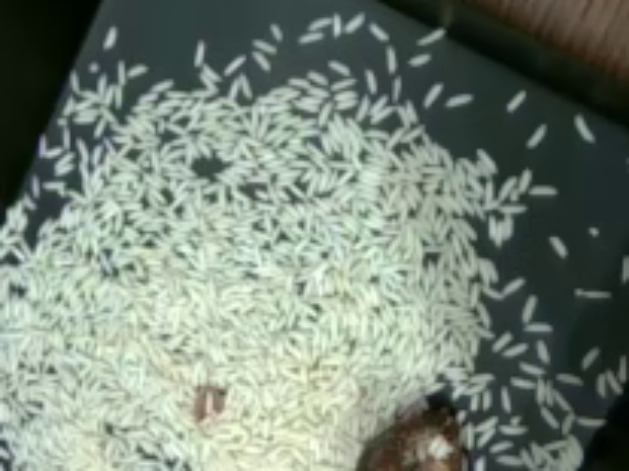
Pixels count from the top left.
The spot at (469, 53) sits 240 mm from the camera.
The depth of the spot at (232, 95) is 257 mm.
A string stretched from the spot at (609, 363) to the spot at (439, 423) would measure 45 mm.
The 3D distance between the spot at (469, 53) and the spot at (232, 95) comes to 63 mm.
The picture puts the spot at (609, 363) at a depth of 248 mm.
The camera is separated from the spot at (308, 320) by 263 mm.
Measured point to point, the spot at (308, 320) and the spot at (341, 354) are 12 mm apart.
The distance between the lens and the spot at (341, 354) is 263 mm.
